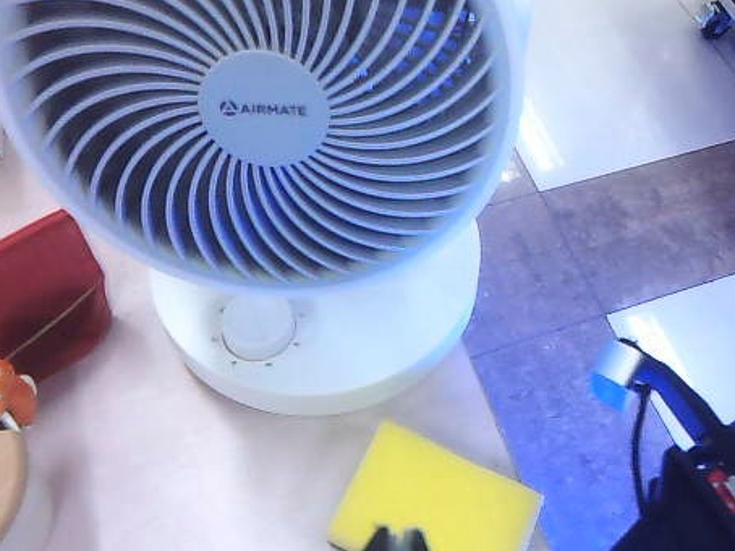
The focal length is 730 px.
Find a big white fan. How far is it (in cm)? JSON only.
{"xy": [254, 99], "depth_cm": 26.4}
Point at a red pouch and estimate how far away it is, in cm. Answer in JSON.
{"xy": [20, 295], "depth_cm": 41.1}
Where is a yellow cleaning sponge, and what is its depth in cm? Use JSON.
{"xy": [437, 517], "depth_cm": 39.5}
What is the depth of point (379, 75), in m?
0.263
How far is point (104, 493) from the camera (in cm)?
41.8
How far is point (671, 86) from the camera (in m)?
1.741
